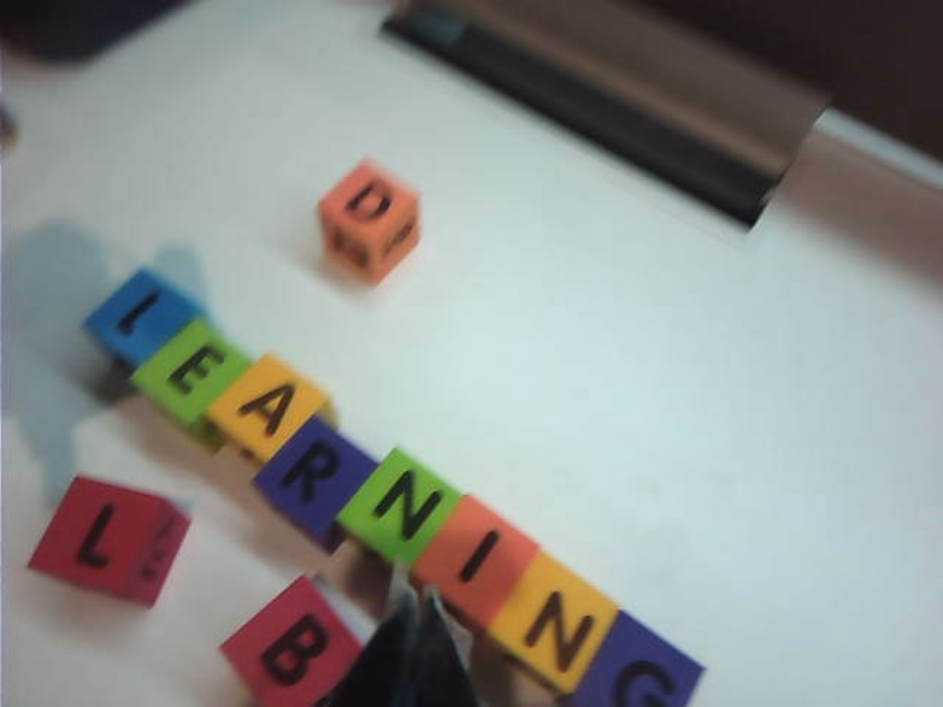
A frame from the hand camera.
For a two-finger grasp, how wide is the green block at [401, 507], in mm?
Roughly 48 millimetres

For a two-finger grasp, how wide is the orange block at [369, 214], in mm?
Roughly 76 millimetres

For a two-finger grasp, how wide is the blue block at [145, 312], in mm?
Roughly 52 millimetres

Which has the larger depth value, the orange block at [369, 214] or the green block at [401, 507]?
The orange block

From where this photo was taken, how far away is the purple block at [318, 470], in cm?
Roughly 37.3 centimetres

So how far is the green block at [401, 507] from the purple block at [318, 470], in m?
Roughly 0.051 metres

